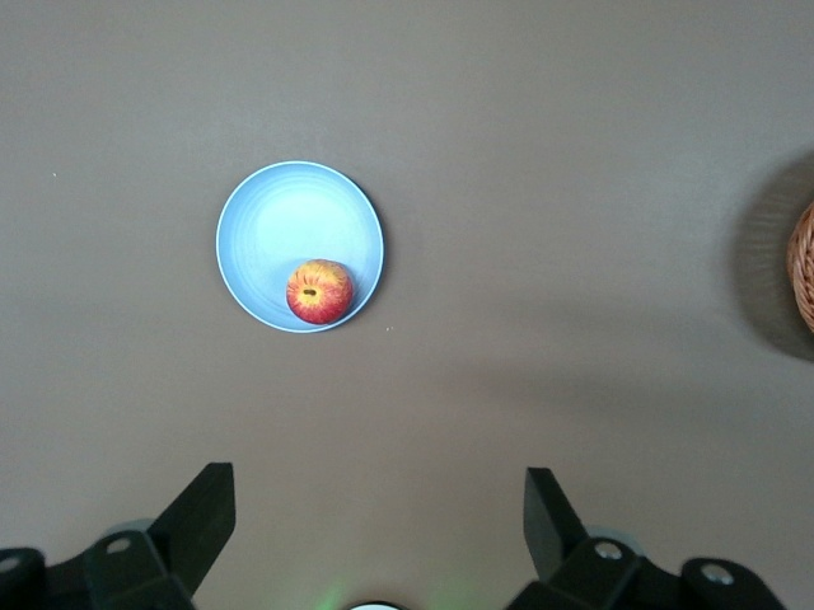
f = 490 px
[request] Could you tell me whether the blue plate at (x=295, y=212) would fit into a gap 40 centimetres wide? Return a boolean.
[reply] true
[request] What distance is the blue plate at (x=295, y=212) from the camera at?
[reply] approx. 58.5 centimetres
